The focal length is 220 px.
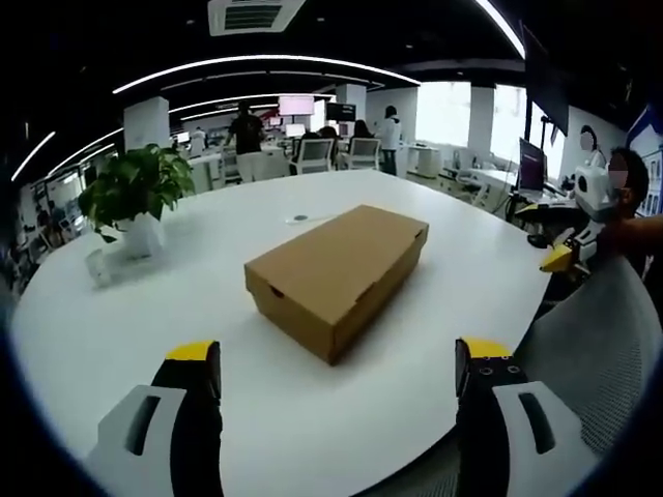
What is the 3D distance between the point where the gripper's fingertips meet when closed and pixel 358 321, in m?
0.137

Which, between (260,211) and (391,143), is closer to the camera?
(260,211)

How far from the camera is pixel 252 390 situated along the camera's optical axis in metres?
0.205

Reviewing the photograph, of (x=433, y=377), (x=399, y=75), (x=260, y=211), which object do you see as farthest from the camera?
(x=399, y=75)

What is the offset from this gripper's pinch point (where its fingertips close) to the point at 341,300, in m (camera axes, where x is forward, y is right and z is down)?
(0.100, 0.004, 0.006)

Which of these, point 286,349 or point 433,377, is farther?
point 286,349

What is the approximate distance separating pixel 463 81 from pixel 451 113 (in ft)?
3.252

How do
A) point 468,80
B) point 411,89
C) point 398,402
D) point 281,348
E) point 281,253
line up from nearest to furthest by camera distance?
point 398,402 → point 281,348 → point 281,253 → point 468,80 → point 411,89

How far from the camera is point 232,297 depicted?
34.3 centimetres

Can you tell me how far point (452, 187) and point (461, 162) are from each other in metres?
0.629

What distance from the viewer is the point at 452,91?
3887mm

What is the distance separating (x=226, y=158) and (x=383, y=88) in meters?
5.543

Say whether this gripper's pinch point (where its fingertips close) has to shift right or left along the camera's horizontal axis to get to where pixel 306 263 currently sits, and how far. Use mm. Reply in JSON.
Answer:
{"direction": "left", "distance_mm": 41}

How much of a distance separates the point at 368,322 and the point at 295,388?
0.136m

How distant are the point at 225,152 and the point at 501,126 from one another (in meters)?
5.347

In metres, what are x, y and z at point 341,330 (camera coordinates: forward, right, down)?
(0.215, 0.002, 0.087)

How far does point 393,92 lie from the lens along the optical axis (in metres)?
5.254

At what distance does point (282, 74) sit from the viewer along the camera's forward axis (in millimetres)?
4142

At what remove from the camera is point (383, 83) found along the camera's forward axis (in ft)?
17.094

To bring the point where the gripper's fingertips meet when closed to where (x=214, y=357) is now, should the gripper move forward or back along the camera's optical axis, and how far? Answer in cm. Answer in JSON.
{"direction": "back", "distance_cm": 3.8}

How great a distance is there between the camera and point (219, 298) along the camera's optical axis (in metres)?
0.337

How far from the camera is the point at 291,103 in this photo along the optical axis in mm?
2860

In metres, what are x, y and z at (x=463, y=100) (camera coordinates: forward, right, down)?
(3.750, 2.962, -3.481)

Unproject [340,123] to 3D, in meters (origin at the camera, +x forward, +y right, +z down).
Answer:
(3.769, 0.014, -2.373)

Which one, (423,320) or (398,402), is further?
(423,320)

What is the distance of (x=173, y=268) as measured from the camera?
39.9 centimetres

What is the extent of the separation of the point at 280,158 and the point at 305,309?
3.166 metres
